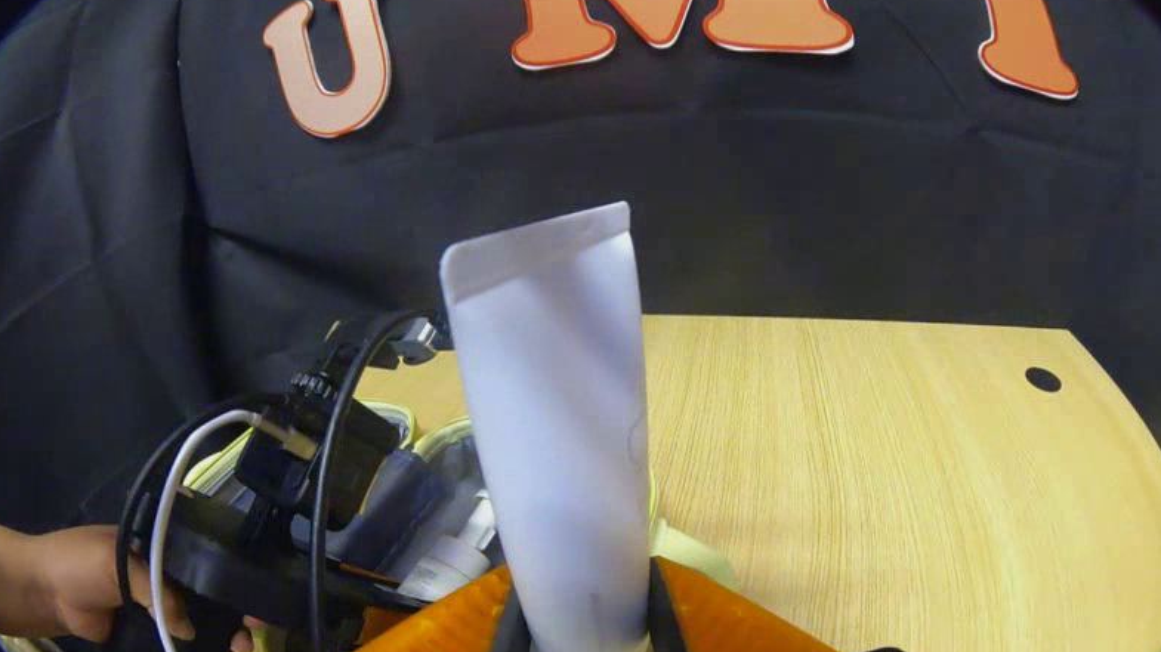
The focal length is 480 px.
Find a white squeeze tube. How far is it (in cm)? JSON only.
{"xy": [539, 280], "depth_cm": 7.7}
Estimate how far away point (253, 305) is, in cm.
79.5
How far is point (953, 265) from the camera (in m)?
0.44
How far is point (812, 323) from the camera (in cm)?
56.3
